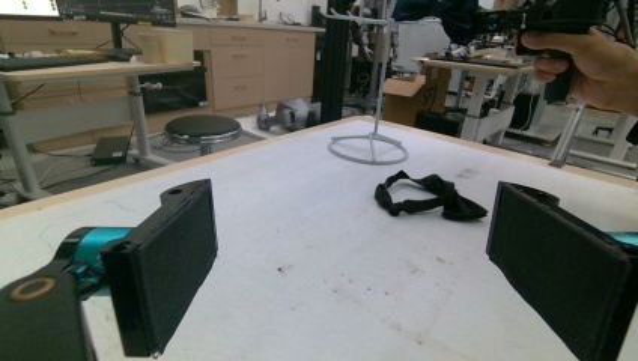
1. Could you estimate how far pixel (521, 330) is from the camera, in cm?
23 cm
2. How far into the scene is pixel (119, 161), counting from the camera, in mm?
1997 mm
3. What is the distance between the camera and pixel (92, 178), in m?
1.82 m
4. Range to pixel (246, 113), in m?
3.17 m
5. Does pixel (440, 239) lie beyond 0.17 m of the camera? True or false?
true
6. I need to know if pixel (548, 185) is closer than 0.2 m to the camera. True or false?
false
